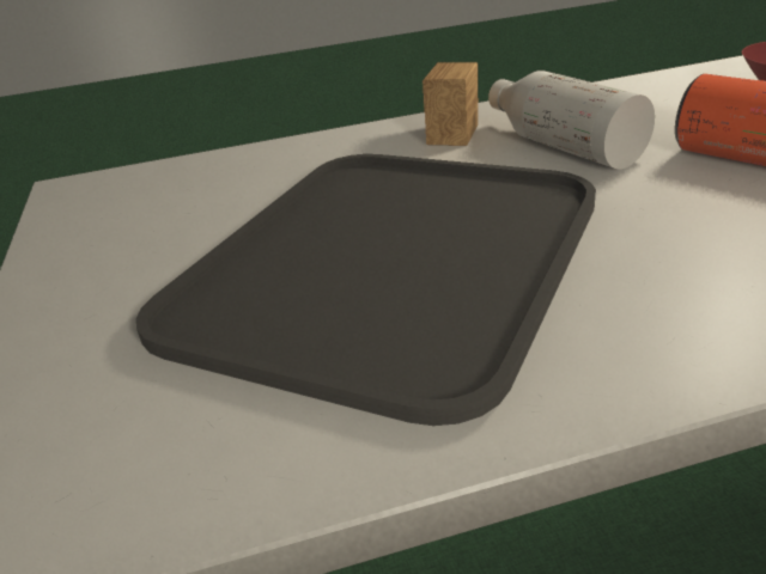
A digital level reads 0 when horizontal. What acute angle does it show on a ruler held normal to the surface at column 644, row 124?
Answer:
0 degrees
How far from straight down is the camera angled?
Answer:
58 degrees
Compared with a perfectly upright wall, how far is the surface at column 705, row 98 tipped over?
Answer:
42 degrees
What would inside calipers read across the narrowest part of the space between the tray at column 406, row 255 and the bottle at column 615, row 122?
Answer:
3.2 cm
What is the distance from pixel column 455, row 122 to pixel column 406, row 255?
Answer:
22.1 cm
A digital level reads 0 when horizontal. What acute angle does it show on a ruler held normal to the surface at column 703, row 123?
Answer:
6 degrees
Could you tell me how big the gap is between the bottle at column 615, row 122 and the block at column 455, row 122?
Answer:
1.2 cm
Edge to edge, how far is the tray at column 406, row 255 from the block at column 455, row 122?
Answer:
5.8 cm
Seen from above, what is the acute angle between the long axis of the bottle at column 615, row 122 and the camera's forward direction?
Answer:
31 degrees
